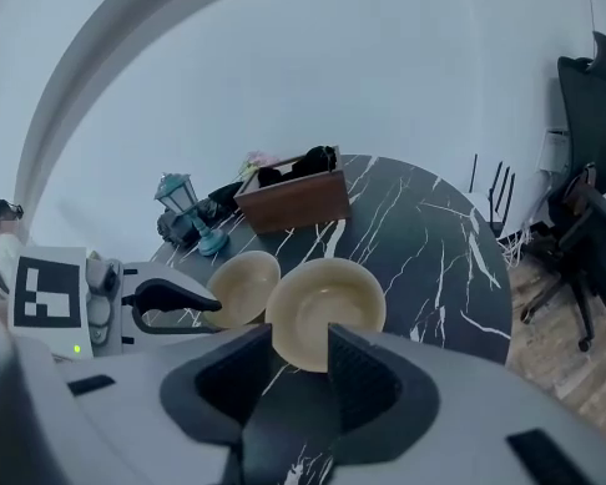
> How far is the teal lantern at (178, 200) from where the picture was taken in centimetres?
About 30.5 cm.
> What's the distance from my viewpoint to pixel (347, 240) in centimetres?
It's about 29.6 cm away.
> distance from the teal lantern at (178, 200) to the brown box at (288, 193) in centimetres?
About 20.6 cm.
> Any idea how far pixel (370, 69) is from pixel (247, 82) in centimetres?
Around 37.5 cm, point to point.
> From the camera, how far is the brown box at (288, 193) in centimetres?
That's 30.5 cm.
